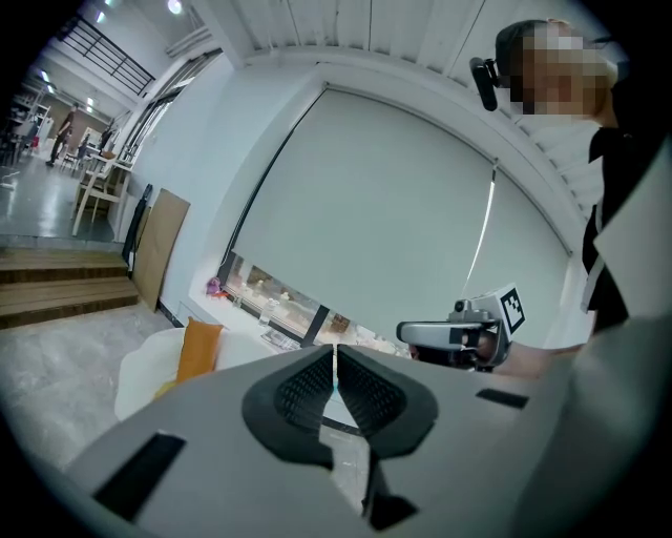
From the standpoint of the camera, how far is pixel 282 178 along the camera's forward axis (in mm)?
1137

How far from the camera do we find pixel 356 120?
42.03 inches

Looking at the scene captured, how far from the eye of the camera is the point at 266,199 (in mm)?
1154

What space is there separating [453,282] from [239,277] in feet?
5.851

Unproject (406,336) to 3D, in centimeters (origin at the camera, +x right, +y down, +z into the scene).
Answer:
(7.3, 7.2, 14.9)

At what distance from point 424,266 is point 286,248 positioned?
98.8cm

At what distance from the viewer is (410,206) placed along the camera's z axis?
102.0cm

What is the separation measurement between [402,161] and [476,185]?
0.646m

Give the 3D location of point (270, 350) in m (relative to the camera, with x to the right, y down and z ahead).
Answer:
(-0.381, 0.478, 0.816)

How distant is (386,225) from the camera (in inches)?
40.91

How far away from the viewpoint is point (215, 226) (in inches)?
38.28

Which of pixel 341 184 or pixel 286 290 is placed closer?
pixel 341 184

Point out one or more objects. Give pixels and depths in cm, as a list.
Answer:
- cushion (198, 352): 58.7 cm

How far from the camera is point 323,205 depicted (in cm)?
109.3

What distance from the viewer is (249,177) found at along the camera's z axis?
1037mm

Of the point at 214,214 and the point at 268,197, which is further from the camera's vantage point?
the point at 268,197

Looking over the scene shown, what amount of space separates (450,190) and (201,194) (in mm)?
1913

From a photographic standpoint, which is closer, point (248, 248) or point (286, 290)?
point (248, 248)
